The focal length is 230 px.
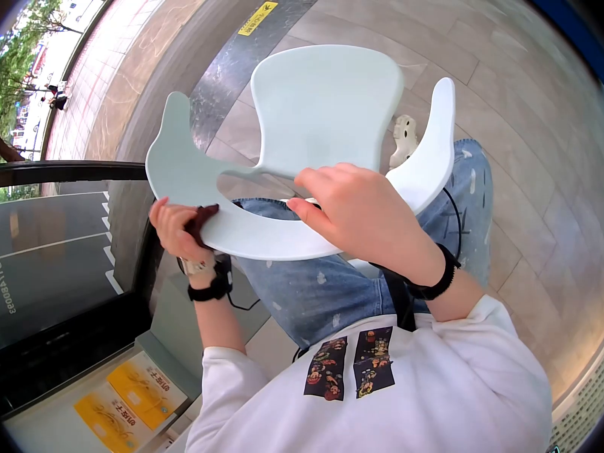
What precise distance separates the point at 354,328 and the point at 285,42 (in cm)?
129.6

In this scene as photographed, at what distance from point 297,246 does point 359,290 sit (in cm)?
24.1

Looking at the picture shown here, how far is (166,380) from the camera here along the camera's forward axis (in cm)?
76.1

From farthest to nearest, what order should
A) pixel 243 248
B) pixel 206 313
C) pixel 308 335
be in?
1. pixel 308 335
2. pixel 206 313
3. pixel 243 248

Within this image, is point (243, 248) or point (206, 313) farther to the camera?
point (206, 313)

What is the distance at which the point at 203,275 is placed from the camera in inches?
12.69

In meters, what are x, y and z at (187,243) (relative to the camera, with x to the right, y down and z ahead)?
(-0.135, 0.020, 0.251)

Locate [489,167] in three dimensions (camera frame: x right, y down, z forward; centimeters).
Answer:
(43.0, -13.8, 39.2)

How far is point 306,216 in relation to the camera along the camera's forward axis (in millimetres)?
209

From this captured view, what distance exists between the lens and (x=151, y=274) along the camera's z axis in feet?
4.631

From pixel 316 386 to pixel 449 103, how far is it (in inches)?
15.30

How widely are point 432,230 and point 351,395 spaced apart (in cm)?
34.3

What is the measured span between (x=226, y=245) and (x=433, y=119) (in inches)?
12.54

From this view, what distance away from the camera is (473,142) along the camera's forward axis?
43.5cm

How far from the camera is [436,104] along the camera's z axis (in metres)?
0.255

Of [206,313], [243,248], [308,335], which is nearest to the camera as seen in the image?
[243,248]

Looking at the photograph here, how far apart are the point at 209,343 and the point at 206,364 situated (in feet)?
0.131

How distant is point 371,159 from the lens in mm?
485

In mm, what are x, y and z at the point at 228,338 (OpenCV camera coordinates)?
(-125, 190, 349)

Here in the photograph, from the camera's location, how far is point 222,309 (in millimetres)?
343

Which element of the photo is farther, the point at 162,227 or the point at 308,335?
the point at 308,335

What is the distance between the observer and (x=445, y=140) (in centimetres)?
22.1

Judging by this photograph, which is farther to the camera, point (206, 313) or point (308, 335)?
point (308, 335)
